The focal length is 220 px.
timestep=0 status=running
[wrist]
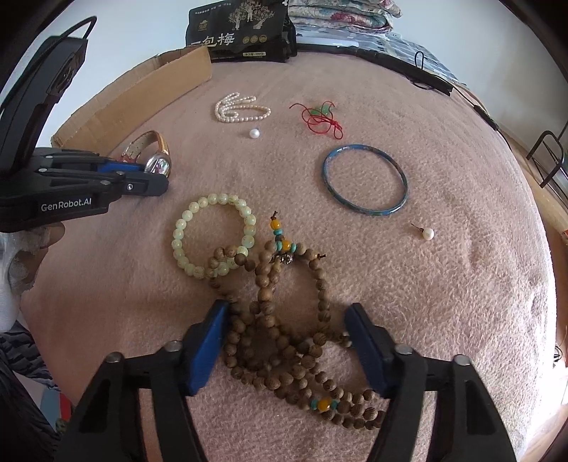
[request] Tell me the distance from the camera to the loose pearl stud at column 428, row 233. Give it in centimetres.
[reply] Depth: 12.9 cm.
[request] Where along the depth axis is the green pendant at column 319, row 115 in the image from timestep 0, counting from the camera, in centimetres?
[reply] Estimated at 19.2 cm.
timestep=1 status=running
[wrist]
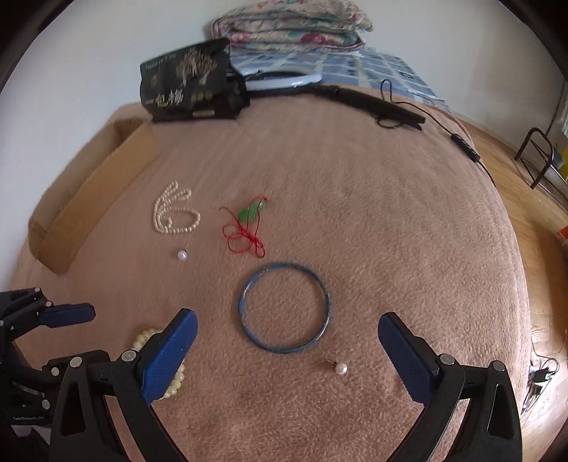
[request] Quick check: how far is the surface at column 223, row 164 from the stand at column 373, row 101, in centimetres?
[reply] I get 28.1 cm.
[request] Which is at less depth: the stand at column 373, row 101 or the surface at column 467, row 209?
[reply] The surface at column 467, row 209 is in front.
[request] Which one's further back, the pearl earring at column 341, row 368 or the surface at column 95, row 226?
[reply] the surface at column 95, row 226
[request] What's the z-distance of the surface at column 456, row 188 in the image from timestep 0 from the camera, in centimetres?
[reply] I'd estimate 15.1 cm.
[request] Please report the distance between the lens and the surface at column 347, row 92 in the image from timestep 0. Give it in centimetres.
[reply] Approximately 22.3 cm.
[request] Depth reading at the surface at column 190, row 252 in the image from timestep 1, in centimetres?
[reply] 18.8 cm.
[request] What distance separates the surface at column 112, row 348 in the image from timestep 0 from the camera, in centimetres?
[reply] Roughly 10.4 cm from the viewpoint.
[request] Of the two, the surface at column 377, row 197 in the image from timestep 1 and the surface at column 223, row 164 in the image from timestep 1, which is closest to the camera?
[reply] The nearer one is the surface at column 377, row 197 in the image from timestep 1.
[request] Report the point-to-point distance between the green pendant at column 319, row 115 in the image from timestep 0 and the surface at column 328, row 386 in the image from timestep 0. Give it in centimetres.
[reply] Straight line: 22.6 cm.
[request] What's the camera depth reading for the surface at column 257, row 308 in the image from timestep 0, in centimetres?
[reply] The depth is 10.9 cm.
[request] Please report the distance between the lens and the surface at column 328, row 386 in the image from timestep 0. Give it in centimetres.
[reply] It's 9.4 cm away.
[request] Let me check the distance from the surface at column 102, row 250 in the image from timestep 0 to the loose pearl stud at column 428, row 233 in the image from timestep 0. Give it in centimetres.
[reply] Close to 25.3 cm.
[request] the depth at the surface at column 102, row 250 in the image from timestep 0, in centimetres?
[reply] Maybe 13.7 cm.
